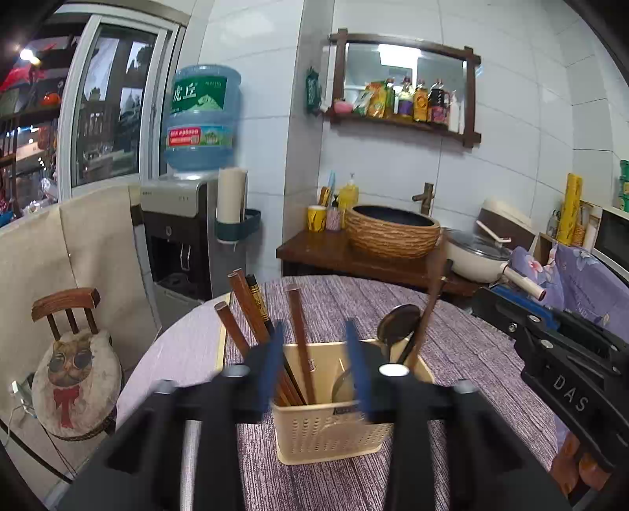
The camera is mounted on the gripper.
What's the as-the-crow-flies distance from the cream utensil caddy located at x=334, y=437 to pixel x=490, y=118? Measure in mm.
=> 1361mm
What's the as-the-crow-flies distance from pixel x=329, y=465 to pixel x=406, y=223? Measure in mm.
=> 991mm
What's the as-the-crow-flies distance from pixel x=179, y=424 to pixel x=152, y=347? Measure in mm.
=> 390mm
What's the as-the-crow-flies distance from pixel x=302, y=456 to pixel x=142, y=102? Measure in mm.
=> 1139mm
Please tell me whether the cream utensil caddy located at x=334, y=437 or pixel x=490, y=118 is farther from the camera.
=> Pixel x=490, y=118
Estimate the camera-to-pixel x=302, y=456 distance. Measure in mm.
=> 209mm
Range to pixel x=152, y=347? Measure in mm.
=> 346mm
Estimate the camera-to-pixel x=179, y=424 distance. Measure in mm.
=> 61mm
